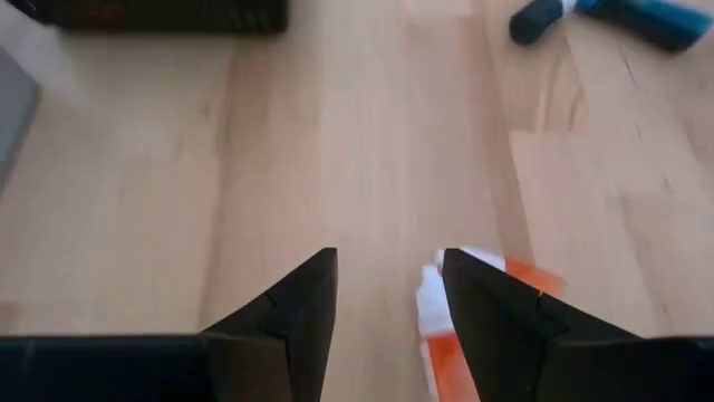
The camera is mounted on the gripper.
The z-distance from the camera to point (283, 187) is 16.6 centimetres.
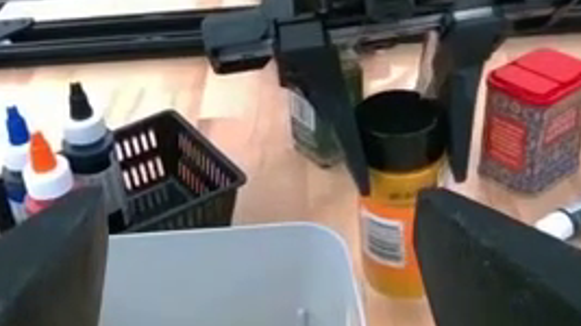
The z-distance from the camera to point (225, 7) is 74.3 centimetres.
